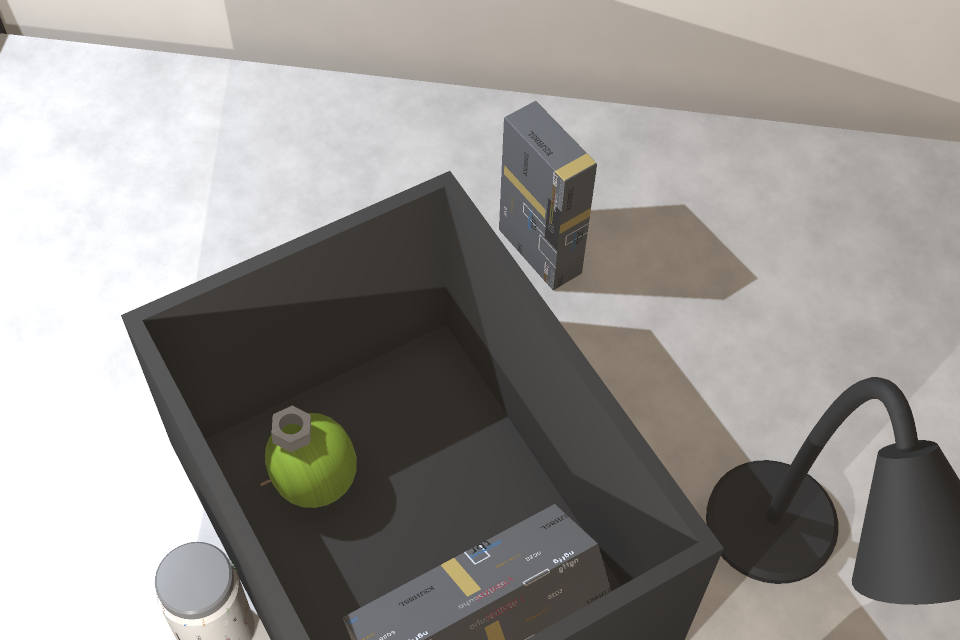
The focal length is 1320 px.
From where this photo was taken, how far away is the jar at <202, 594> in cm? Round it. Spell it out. One hundred three centimetres
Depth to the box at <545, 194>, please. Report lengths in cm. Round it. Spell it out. One hundred twenty-four centimetres
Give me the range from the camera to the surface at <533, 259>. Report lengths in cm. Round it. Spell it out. One hundred thirty-four centimetres
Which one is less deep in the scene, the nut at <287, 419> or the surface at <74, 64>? The nut at <287, 419>
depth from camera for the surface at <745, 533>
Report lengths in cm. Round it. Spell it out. One hundred eighteen centimetres
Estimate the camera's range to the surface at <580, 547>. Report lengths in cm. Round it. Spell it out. One hundred eight centimetres
